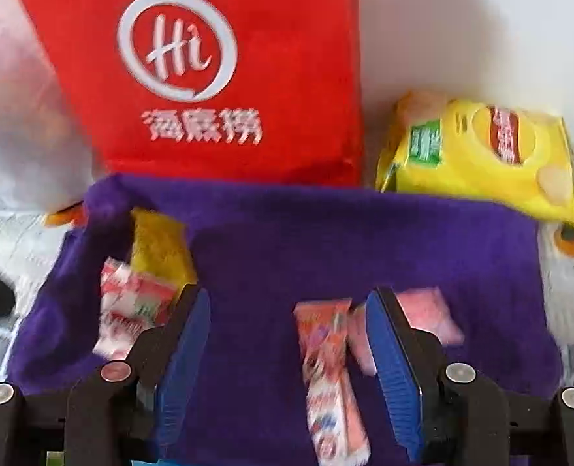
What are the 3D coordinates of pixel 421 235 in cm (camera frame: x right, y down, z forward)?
(9.9, 0.3, 28.7)

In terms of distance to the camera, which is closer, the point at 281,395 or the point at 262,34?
the point at 262,34

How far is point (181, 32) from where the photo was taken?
21.9 cm

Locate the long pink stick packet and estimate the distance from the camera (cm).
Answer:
(332, 391), 21.3 cm

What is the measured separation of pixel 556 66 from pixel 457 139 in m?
0.13

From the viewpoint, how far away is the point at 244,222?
0.33 m

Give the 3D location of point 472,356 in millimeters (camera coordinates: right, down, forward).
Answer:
(115, 80, 226)

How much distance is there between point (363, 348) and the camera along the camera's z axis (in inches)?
9.43

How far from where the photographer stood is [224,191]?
1.044ft

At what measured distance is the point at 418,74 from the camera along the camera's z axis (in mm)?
325

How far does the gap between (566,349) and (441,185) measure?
15.6cm

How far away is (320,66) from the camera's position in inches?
8.71

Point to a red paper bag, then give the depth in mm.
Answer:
(201,23), 212 mm

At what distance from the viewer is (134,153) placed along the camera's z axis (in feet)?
1.05

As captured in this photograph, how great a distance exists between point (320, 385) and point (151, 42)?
23.4 centimetres

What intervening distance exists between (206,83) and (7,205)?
0.27 m

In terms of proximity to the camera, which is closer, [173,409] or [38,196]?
[173,409]

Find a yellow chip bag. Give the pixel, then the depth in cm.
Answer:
(483,154), 28.9 cm

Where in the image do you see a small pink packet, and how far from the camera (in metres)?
(424, 316), 0.235 metres

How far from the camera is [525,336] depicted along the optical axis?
0.680ft

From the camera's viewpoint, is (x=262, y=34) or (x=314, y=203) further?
(x=314, y=203)
